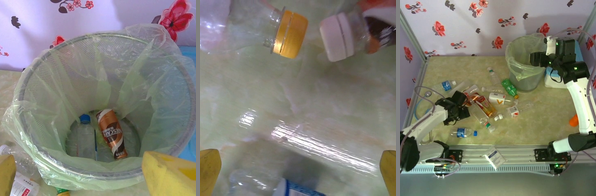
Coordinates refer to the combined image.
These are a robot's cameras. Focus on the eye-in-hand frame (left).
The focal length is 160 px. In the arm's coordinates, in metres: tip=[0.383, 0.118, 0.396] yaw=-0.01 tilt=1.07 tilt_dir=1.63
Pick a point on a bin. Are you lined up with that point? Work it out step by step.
Bin: pixel (45, 101)
Spot straight below the gripper: (92, 185)
Offset right in the picture ≈ -0.083 m
Offset up in the picture ≈ 0.155 m
Picture right, in the arm's axes = (cos(yaw), sin(yaw)) = (cos(-0.01), sin(-0.01)) = (1.000, -0.010)
Picture up, in the arm's axes = (-sin(yaw), cos(yaw)) = (0.010, 1.000)
Move = offset right × picture right + offset up × picture up = -0.083 × (1.000, -0.010) + 0.155 × (0.010, 1.000) = (-0.081, 0.156) m
Target = tip + move = (0.383, 0.118) + (-0.081, 0.156) = (0.302, 0.274) m
Length of the move = √((-0.081)² + 0.156²) = 0.176 m
Lined up (within 0.02 m)? 0.176 ≥ 0.02, so no
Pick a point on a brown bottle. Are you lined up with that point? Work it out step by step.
Brown bottle: pixel (111, 132)
Spot straight below the gripper: (92, 185)
Offset right in the picture ≈ 0.048 m
Offset up in the picture ≈ 0.152 m
Picture right, in the arm's axes = (cos(yaw), sin(yaw)) = (cos(-0.01), sin(-0.01)) = (1.000, -0.010)
Picture up, in the arm's axes = (-sin(yaw), cos(yaw)) = (0.010, 1.000)
Move = offset right × picture right + offset up × picture up = 0.048 × (1.000, -0.010) + 0.152 × (0.010, 1.000) = (0.050, 0.152) m
Target = tip + move = (0.383, 0.118) + (0.050, 0.152) = (0.433, 0.270) m
Length of the move = √(0.050² + 0.152²) = 0.160 m
Lined up (within 0.02 m)? 0.160 ≥ 0.02, so no
